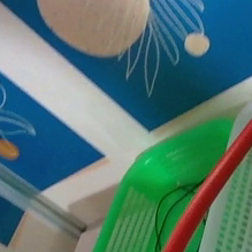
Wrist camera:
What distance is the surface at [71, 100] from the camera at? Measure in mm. 801mm.
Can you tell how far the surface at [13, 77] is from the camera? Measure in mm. 804mm.
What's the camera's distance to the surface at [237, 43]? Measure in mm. 625mm.
